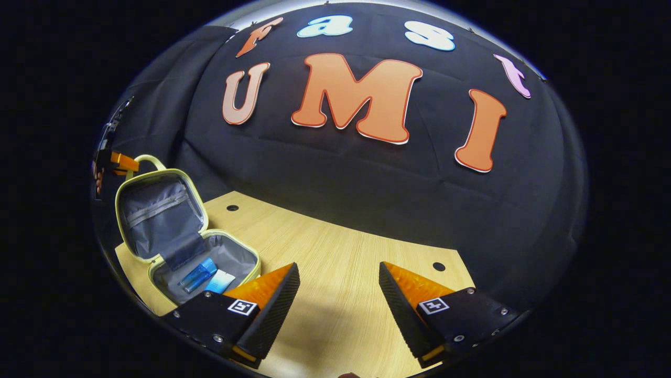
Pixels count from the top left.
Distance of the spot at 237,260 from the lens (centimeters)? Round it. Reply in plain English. From the viewpoint of this photo, the spot at 237,260 is 36 centimeters away.
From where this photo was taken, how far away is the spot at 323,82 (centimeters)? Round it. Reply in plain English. In camera coordinates, the spot at 323,82 has a depth of 41 centimeters.
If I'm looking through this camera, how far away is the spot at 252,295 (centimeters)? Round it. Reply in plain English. The spot at 252,295 has a depth from the camera of 8 centimeters.
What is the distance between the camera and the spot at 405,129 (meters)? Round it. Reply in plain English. The range from the camera to the spot at 405,129 is 0.42 meters.
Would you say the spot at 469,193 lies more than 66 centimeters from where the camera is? No.
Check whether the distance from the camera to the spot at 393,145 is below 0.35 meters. No.
